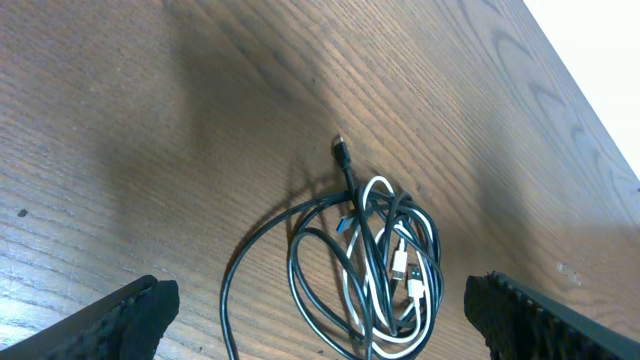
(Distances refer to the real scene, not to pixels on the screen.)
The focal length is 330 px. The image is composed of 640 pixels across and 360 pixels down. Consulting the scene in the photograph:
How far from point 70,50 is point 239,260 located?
0.148m

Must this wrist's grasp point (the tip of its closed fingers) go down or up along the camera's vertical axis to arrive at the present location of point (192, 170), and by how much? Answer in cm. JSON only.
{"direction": "up", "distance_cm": 4.0}

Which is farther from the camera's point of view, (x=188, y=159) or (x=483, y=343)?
(x=483, y=343)

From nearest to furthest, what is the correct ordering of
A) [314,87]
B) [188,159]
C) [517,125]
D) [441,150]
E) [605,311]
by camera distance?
[188,159] → [314,87] → [441,150] → [517,125] → [605,311]

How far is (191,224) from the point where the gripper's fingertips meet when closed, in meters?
0.127

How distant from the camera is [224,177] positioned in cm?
20.7

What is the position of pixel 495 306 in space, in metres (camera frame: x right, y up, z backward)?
(0.047, -0.034, -0.087)

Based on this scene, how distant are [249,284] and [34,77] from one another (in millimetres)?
161

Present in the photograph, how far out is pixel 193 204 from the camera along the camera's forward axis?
0.644ft

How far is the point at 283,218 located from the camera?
0.226 meters

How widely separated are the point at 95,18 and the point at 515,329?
0.232 meters

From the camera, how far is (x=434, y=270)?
0.292m

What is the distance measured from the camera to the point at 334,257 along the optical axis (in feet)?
0.818

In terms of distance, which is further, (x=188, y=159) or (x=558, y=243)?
(x=558, y=243)

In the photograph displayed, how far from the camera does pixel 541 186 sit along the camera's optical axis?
0.444 m

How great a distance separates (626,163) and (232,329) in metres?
0.818

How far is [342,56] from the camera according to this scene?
0.266m

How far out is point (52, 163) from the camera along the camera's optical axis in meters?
0.161

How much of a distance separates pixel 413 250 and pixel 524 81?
30.8 centimetres

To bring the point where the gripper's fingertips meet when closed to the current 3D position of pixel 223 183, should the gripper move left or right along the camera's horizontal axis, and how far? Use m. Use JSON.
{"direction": "left", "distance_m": 0.062}

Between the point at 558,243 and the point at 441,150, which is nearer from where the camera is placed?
the point at 441,150

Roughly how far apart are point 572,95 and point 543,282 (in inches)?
12.28

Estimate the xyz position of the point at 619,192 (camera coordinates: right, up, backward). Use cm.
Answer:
(57.0, -2.4, -61.7)

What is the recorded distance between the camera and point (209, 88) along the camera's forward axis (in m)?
0.205

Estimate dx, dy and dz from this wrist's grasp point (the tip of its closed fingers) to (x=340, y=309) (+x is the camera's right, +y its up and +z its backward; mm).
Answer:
(14, -66, -155)

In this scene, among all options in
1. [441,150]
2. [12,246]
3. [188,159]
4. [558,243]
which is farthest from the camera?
[558,243]

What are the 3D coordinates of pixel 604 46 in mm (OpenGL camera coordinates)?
(418, 199, -478)
